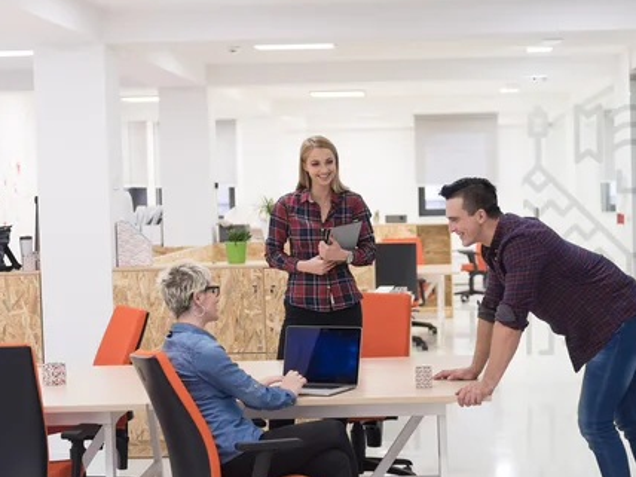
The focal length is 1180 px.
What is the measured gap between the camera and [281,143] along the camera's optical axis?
725 inches

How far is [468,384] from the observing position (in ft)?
15.0

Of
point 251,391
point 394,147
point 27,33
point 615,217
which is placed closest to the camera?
point 251,391

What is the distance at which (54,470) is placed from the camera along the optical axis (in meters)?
4.60

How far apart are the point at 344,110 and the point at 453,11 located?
29.0 ft

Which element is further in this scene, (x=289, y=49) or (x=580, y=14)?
(x=289, y=49)

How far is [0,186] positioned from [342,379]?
807 centimetres

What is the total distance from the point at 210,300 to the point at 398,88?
31.3 ft

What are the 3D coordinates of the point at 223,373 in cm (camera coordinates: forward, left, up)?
(419, 33, -48)

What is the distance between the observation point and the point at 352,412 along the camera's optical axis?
179 inches

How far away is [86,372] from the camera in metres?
5.39

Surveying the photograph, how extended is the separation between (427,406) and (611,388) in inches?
29.1

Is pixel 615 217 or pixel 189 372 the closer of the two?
pixel 189 372

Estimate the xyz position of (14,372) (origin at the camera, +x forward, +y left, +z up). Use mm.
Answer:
(4374, 1111, -490)

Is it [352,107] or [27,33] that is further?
[352,107]

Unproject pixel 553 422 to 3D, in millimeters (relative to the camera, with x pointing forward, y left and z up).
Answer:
(7746, -1556, -1217)

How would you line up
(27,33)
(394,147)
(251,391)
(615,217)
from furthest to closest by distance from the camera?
(394,147) → (615,217) → (27,33) → (251,391)

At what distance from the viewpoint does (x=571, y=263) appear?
14.9ft

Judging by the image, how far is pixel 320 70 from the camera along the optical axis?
1114 centimetres

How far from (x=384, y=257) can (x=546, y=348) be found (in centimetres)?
179

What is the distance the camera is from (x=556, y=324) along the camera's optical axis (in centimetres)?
468

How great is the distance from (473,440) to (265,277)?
5.38 ft

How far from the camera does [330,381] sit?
463cm
